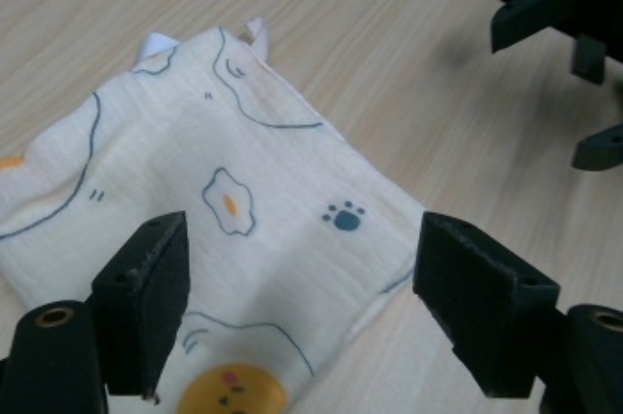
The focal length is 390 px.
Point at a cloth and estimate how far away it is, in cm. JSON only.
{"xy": [197, 138], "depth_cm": 17.2}
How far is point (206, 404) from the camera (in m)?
0.129
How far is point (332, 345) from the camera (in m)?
0.147
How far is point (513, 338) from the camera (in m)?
0.069
